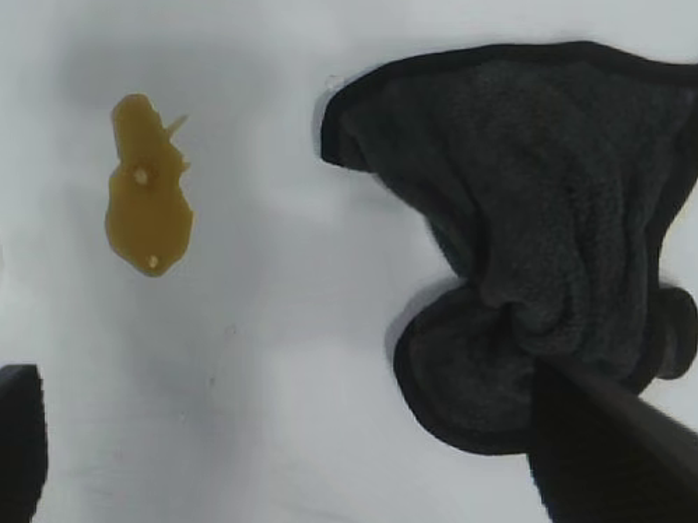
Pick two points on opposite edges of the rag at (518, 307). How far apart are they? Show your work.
True span ≈ 14.6 cm
Opposite edges: (518, 45), (518, 453)
Span in pixels = 453 - 45 = 408 px
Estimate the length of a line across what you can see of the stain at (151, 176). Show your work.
True span ≈ 7.1 cm
Opposite edges: (145, 274), (156, 112)
Span in pixels = sqrt((156 - 145)^2 + (274 - 112)^2) = 162 px
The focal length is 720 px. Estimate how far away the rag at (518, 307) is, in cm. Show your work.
Depth = focal length * true span / span in pixels = 720 * 14.6 / 408 = 25.8 cm
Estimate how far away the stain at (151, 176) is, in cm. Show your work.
Depth = focal length * true span / span in pixels = 720 * 7.1 / 162 = 31.6 cm
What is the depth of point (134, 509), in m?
0.31
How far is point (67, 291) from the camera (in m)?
0.33
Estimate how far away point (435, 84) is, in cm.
26.5
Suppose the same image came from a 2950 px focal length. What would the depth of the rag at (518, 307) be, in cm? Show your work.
Depth = focal length * true span / span in pixels = 2950 * 14.6 / 408 = 105.6 cm
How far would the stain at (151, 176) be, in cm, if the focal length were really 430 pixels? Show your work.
Depth = focal length * true span / span in pixels = 430 * 7.1 / 162 = 18.8 cm
